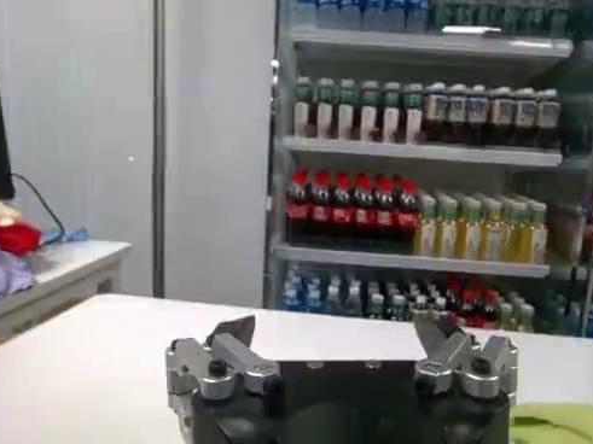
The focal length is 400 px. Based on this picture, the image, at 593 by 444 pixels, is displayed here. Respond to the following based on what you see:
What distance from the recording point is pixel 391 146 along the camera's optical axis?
1260 mm

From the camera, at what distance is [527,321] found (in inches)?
50.76

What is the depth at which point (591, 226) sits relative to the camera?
1135mm

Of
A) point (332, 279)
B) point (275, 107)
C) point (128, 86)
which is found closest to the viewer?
point (275, 107)

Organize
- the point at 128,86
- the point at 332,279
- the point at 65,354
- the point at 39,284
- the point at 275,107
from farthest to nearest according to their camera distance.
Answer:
the point at 128,86 > the point at 332,279 > the point at 275,107 > the point at 39,284 > the point at 65,354

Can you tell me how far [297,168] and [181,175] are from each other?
0.64m

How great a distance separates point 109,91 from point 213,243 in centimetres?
86.6

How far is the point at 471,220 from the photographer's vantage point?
1.28 metres

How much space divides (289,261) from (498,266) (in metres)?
0.78

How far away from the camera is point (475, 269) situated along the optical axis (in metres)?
1.26

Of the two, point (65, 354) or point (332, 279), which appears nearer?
point (65, 354)

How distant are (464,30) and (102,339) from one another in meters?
1.33

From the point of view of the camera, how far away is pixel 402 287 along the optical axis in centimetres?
145.8

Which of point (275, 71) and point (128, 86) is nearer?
point (275, 71)

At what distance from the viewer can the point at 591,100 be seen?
44.11 inches

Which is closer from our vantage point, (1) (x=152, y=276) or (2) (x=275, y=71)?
(2) (x=275, y=71)

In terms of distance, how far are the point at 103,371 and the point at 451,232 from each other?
3.663 feet

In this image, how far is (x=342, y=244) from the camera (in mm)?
1335

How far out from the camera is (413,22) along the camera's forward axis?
1286mm

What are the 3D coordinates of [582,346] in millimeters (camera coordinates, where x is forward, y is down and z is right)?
(539, 176, 404)

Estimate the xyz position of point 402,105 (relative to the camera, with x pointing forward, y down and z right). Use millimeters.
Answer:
(1301, -383, 351)

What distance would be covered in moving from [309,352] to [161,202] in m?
1.63

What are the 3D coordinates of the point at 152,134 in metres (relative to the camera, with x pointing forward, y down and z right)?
(1.923, -0.415, -0.679)
